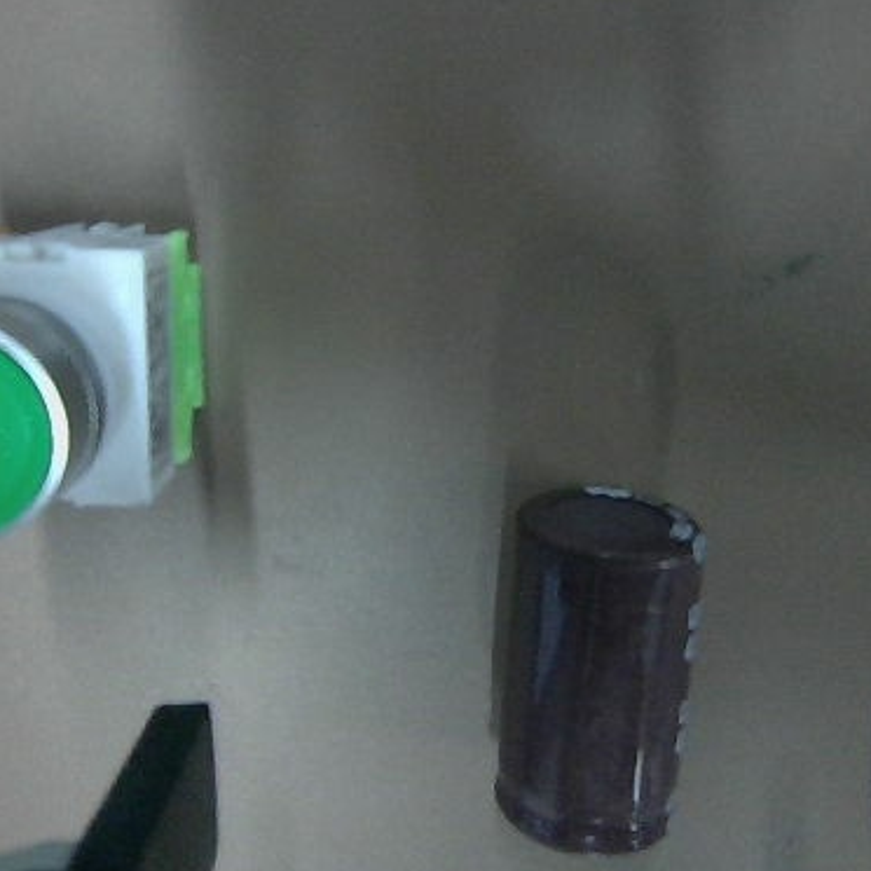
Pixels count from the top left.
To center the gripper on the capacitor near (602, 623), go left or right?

Right

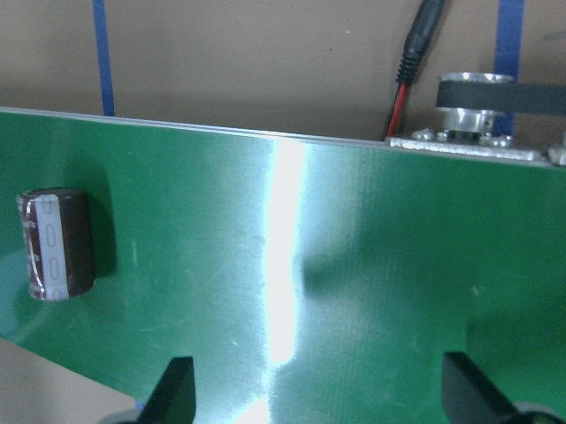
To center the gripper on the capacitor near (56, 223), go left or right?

Left

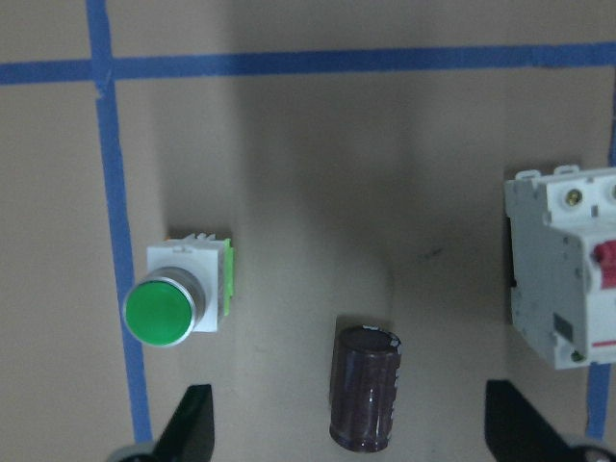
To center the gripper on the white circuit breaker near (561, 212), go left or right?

Right

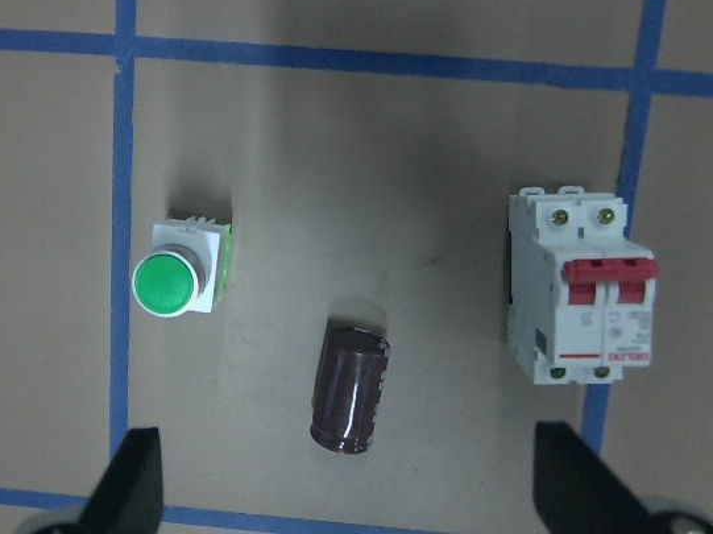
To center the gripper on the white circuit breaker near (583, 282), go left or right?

Right

